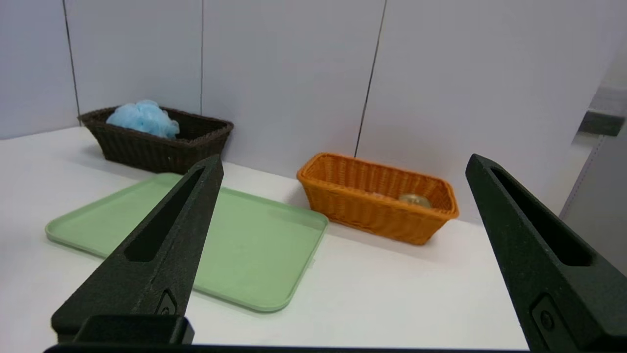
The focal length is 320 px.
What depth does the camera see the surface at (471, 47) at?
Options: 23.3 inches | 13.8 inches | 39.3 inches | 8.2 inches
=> 23.3 inches
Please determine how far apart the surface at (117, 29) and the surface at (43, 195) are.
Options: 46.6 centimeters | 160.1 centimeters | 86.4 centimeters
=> 46.6 centimeters
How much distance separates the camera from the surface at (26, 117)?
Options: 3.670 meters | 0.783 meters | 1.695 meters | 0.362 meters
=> 0.783 meters
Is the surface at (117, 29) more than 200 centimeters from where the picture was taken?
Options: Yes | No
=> No
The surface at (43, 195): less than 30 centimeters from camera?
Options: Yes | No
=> No
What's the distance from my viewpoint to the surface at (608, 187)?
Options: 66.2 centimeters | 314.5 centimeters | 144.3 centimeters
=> 66.2 centimeters
